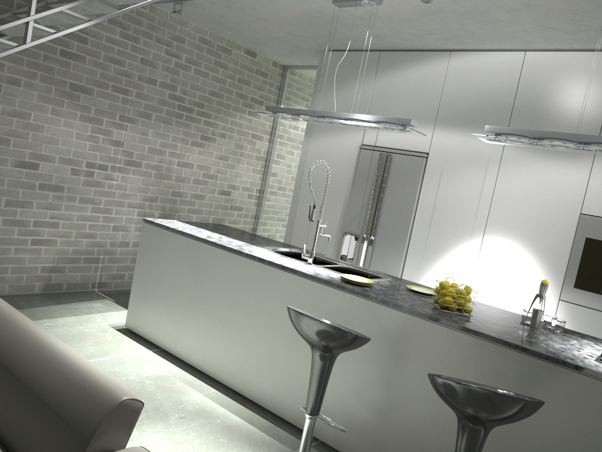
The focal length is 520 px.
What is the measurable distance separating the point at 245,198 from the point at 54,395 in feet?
16.7

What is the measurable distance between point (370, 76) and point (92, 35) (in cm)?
271

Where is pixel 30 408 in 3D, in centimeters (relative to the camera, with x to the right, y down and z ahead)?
(-99, 67, 191)

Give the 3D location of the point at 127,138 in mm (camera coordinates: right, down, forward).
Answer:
(-1788, -908, 5385)

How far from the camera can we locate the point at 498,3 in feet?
11.8

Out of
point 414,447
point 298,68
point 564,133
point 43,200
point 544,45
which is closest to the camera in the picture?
point 414,447

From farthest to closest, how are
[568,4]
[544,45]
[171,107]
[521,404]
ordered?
[171,107] > [544,45] > [568,4] > [521,404]

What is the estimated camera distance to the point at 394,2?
3.94m

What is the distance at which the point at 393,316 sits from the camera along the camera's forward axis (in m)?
2.93

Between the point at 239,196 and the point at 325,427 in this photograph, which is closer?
the point at 325,427

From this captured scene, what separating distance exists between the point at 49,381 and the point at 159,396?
1.55 metres

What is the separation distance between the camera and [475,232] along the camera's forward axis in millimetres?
4585

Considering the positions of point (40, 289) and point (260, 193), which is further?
point (260, 193)

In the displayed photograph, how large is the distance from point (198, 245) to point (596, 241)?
305cm

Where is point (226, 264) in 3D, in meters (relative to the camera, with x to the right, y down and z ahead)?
(-0.54, 0.28, 3.78)

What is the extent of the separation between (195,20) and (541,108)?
358cm

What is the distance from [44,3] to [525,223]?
446 cm

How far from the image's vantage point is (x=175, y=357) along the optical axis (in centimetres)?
410

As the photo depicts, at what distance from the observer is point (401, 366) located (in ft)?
9.46

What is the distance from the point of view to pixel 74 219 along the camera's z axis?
5125mm

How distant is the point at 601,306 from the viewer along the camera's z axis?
13.0ft

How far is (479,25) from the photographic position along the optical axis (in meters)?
4.07

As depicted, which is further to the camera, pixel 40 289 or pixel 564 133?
pixel 40 289
